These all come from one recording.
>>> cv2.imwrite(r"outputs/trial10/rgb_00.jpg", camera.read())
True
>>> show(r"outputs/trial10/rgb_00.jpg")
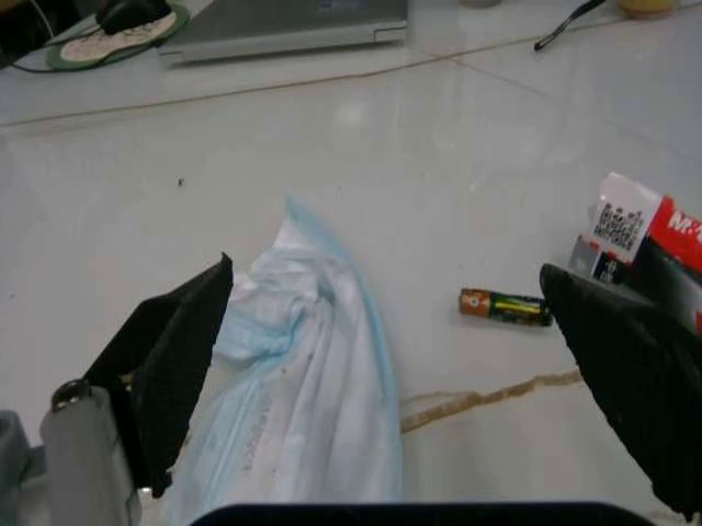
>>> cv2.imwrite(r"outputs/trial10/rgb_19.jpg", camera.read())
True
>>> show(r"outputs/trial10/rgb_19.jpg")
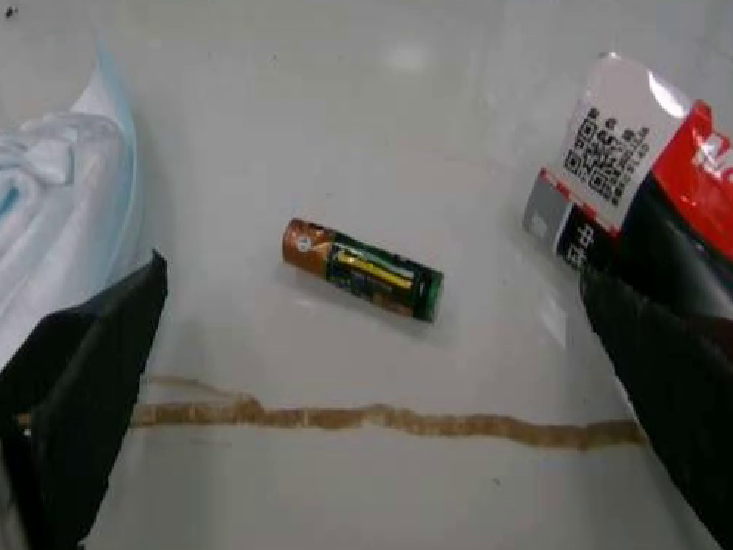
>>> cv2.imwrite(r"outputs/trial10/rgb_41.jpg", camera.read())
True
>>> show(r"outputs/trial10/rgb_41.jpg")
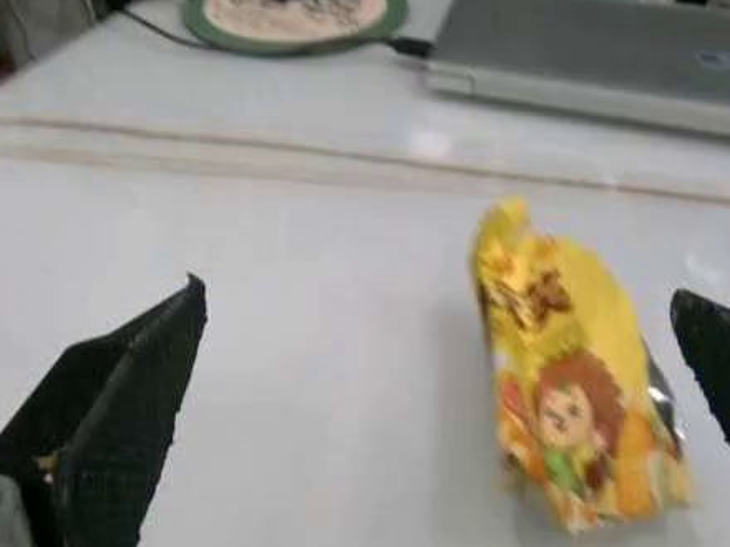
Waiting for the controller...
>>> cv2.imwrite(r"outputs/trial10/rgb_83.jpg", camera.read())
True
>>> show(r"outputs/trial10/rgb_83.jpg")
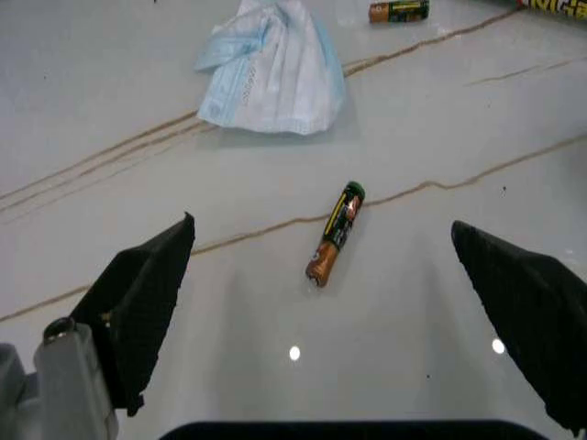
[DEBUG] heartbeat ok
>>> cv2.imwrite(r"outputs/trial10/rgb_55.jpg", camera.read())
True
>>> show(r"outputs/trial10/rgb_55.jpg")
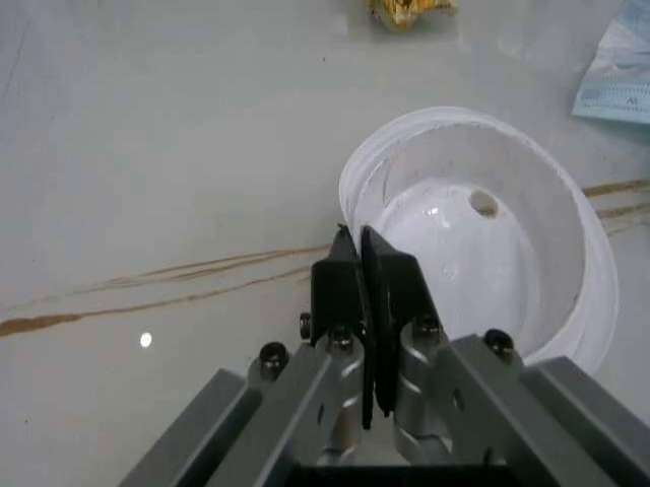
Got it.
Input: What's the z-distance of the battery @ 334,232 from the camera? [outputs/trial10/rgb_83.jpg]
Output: 13.1cm
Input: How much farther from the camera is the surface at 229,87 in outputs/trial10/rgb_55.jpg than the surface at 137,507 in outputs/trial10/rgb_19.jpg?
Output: 9.7cm
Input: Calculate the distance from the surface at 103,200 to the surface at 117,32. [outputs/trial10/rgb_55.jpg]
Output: 12.3cm
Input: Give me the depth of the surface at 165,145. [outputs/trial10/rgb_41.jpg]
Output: 34.0cm
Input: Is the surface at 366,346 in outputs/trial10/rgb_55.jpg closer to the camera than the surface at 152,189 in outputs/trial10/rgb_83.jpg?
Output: Yes
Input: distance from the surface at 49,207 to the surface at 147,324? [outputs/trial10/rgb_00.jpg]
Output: 29.0cm
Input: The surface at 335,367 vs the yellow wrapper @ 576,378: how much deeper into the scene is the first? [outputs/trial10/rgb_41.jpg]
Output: 4.5cm
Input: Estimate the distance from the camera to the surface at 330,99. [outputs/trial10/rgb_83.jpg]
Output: 18.0cm
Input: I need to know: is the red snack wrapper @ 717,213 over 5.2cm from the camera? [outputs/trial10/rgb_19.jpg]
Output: Yes
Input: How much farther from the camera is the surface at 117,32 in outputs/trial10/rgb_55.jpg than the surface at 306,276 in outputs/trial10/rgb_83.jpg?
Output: 8.7cm
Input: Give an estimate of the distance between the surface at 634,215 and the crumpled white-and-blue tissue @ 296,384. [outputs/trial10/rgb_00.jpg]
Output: 16.5cm
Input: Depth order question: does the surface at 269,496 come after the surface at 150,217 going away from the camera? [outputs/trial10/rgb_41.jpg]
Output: No
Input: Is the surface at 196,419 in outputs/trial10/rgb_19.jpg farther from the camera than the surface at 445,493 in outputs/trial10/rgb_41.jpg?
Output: No
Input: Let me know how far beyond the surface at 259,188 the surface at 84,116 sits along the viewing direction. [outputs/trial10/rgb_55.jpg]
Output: 2.8cm
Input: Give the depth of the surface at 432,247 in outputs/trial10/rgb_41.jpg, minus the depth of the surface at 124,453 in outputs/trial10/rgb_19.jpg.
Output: 17.2cm
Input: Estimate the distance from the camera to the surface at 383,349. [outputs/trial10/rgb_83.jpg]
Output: 11.5cm
